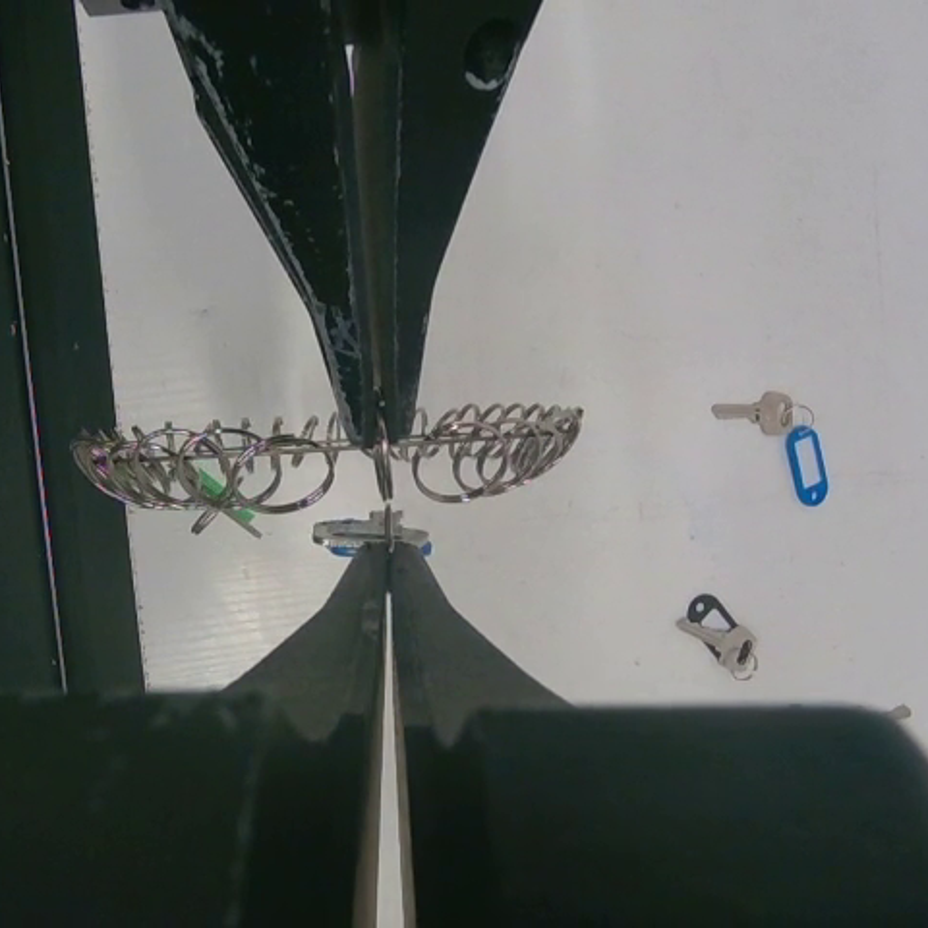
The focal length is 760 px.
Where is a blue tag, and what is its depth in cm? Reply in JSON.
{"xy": [807, 463], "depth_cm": 44.1}
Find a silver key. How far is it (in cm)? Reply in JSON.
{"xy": [768, 414], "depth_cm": 43.3}
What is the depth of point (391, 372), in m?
0.140
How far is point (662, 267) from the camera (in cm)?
41.4
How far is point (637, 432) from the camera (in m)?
0.413
